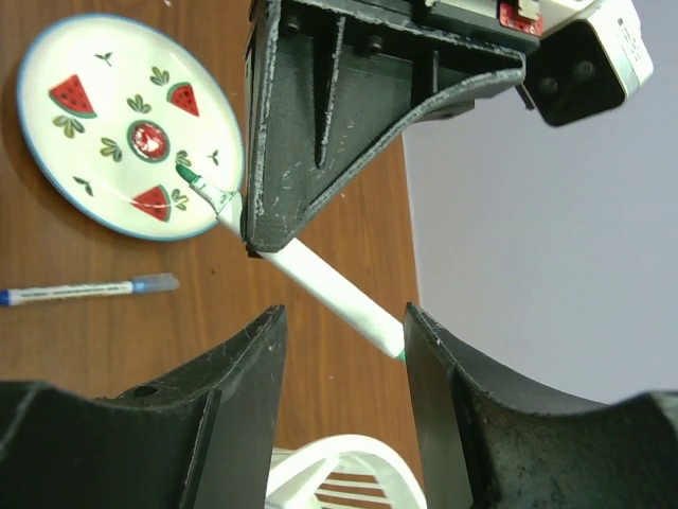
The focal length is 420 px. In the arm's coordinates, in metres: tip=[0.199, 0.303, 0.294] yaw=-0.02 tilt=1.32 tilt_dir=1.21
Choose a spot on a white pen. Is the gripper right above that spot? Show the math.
White pen: at (295, 259)
Spot straight below the gripper: (55, 344)
Offset right in the image ~ -0.015 m (measured in the arm's xy plane; from this camera angle, the point appears right of the landing spot)
Offset up in the image ~ 0.018 m
Image right, in the arm's axes = (cos(yaw), sin(yaw)) = (cos(-0.02), sin(-0.02)) = (1.000, -0.020)
Image up, in the arm's axes = (-sin(yaw), cos(yaw)) = (0.020, 1.000)
Move = offset right * image right + offset up * image up = -0.015 * (1.000, -0.020) + 0.018 * (0.020, 1.000) = (-0.015, 0.018) m
Target = tip + move = (0.199, 0.303) + (-0.015, 0.018) = (0.184, 0.321) m
Distance to move = sqrt((-0.015)**2 + 0.018**2) = 0.023 m
Lined up (within 0.02 m)? 0.023 >= 0.02, so no
